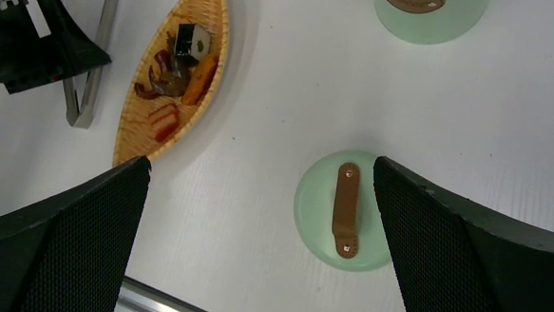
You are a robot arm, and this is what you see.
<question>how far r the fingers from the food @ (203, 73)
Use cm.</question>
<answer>26</answer>
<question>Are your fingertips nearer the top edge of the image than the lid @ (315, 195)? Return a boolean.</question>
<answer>True</answer>
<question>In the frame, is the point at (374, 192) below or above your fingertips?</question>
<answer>Below</answer>
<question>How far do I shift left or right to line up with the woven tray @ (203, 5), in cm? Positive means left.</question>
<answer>+7</answer>
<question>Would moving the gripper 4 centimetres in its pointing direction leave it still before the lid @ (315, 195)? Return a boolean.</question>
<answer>True</answer>
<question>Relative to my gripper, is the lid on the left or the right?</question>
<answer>right</answer>
